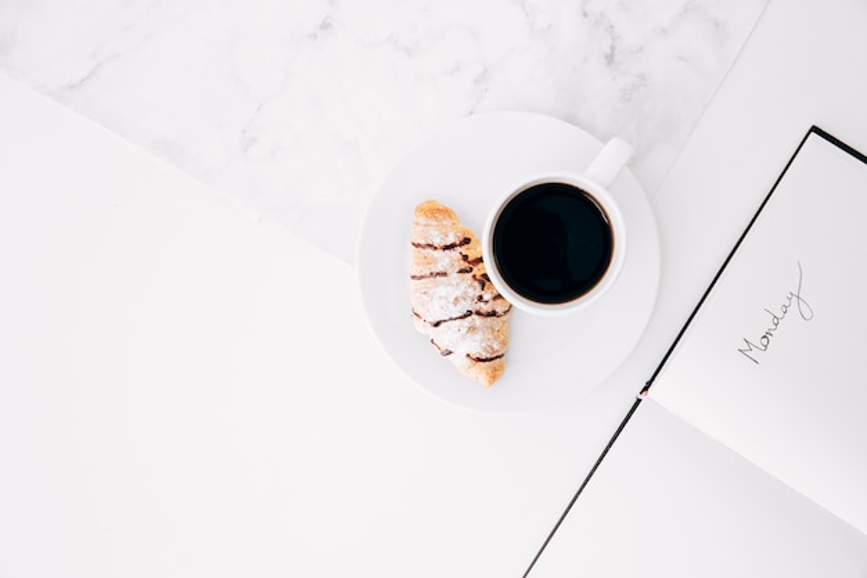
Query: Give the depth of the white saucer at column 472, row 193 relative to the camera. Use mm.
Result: approximately 476 mm
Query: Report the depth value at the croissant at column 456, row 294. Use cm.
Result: approximately 46.2 cm
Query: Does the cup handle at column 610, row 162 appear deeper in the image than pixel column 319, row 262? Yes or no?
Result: no
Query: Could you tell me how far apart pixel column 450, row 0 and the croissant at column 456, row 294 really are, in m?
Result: approximately 0.182 m
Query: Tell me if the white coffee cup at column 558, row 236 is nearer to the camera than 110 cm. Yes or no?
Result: yes
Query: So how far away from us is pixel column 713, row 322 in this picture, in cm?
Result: approximately 48.3 cm
